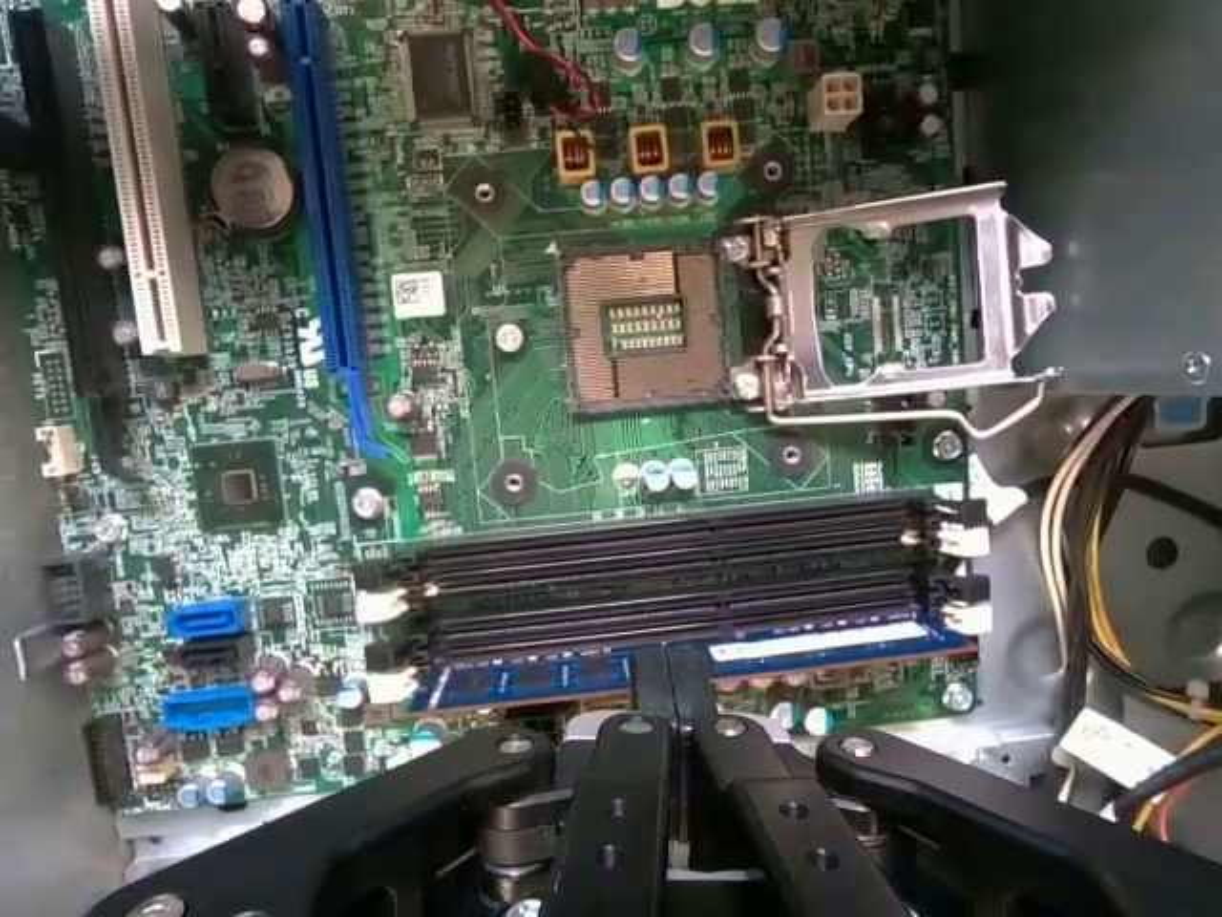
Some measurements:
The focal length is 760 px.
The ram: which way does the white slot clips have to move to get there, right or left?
left

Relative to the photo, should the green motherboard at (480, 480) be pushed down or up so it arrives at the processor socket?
up

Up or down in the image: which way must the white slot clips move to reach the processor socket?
up

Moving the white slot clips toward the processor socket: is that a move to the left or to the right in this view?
left

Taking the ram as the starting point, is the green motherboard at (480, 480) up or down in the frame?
up

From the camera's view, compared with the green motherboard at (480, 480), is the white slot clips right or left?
right

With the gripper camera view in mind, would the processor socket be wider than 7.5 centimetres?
no

